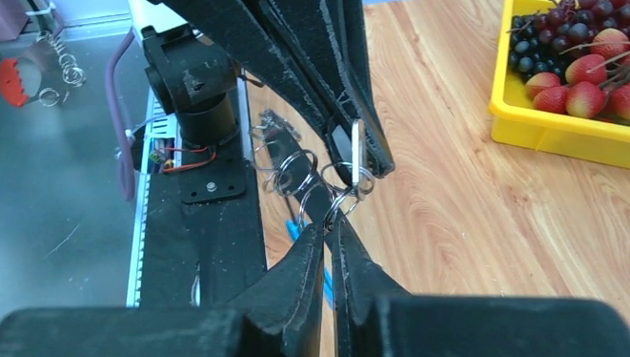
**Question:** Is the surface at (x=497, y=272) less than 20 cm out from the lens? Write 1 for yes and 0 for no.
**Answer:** 0

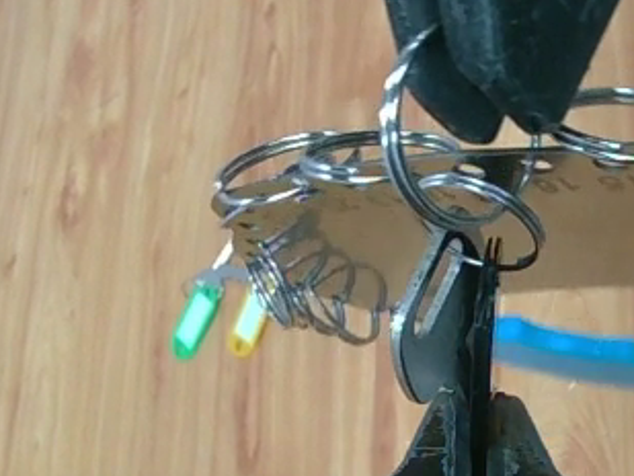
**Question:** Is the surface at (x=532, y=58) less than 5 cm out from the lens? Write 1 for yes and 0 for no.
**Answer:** 0

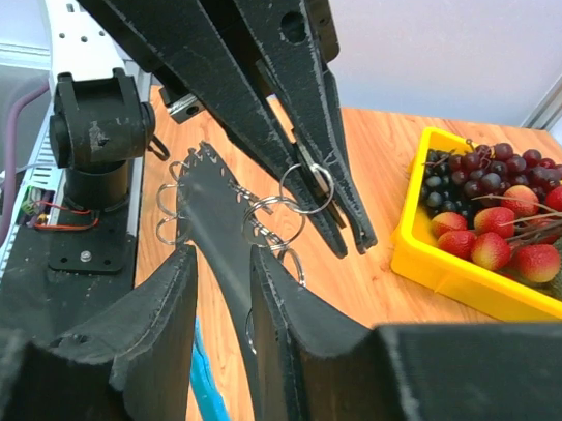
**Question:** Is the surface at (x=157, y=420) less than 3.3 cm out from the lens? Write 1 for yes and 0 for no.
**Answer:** 0

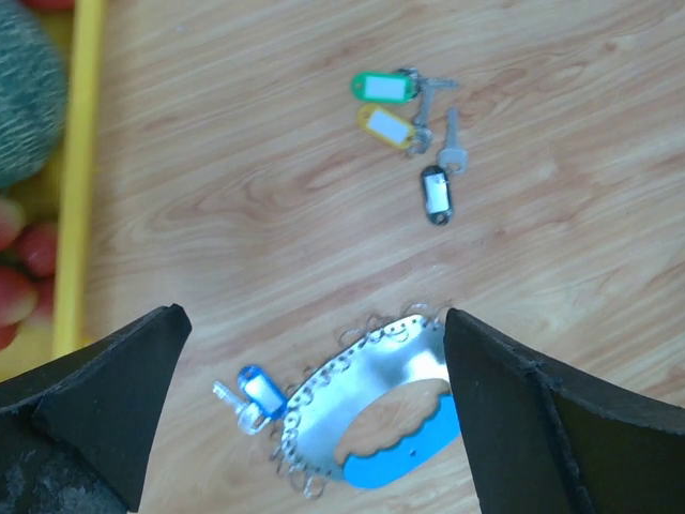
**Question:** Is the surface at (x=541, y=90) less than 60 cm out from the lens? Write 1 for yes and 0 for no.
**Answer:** 1

